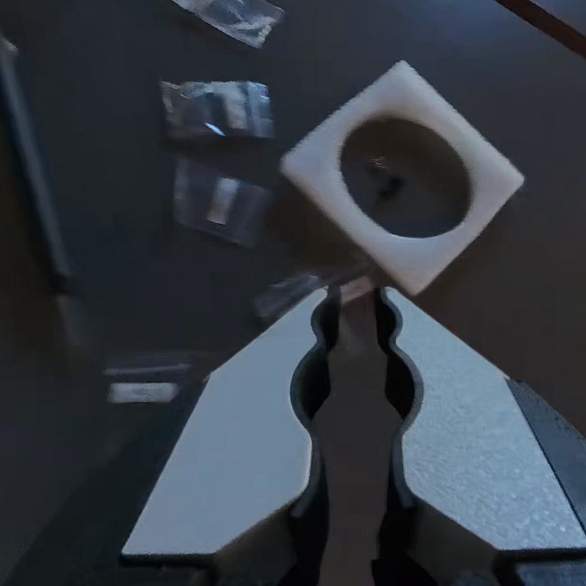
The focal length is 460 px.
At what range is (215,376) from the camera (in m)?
0.100

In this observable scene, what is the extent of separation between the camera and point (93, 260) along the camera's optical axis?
27.8 cm

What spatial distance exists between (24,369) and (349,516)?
186 mm

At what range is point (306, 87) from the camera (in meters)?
0.323

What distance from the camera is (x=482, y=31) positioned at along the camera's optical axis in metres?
0.351

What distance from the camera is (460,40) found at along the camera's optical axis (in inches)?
13.62

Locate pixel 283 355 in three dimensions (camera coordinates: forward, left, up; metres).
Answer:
(0.104, 0.001, -0.014)

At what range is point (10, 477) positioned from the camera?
24.3cm

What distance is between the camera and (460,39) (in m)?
0.346

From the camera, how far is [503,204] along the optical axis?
0.296 m

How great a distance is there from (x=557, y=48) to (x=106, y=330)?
385mm

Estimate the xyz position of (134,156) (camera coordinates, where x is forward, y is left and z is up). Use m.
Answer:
(0.299, 0.089, 0.079)

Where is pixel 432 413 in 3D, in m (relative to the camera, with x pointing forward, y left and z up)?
(0.082, -0.027, -0.023)

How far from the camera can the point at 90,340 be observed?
0.265m
